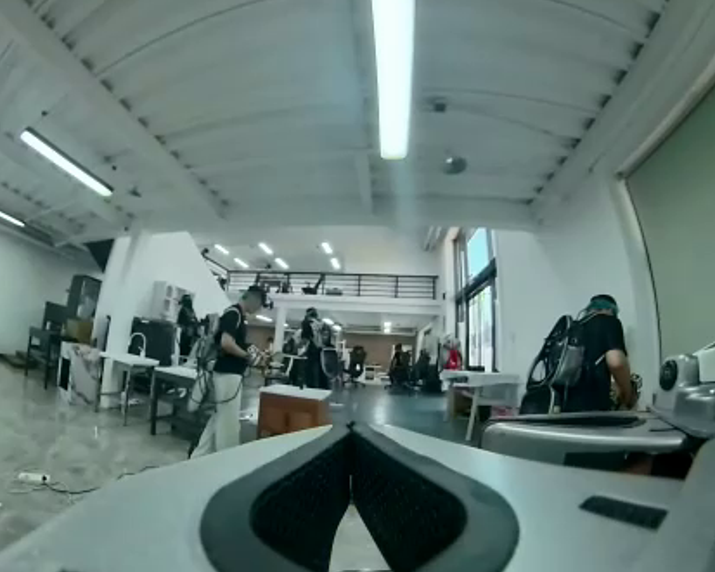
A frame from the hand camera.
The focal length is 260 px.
From this vantage point, how far off is the spot at (156, 378)?
Answer: 247 cm
From this vantage point, how far off is the spot at (504, 214)?
Answer: 266 cm
From this vantage point, how far off is the spot at (156, 174)?
Answer: 236 cm
From this vantage point, how far off is the spot at (374, 338)?
Answer: 607 cm
From this vantage point, how far off is the spot at (362, 328)?
Answer: 621 cm
